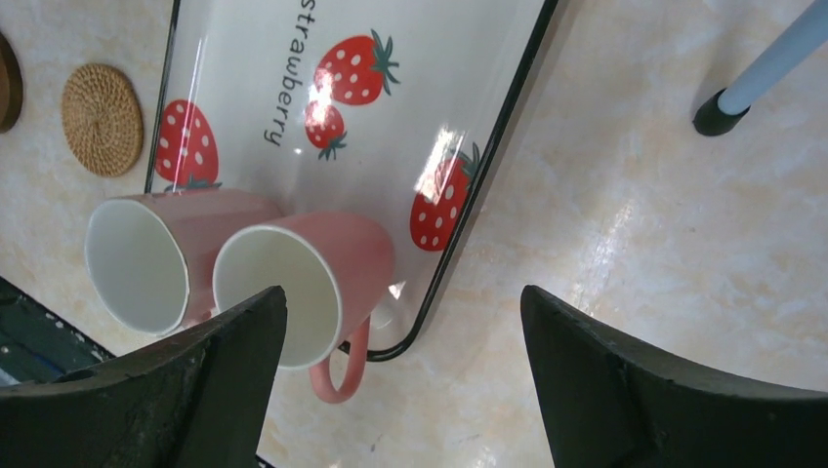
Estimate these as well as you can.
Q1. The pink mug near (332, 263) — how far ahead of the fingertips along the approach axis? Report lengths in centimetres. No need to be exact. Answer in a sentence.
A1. Along where the gripper points, the separation between its tips and the pink mug near (332, 263) is 5 cm.

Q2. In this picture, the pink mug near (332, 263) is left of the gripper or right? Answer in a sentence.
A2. With respect to the fingers, the pink mug near (332, 263) is located on the left.

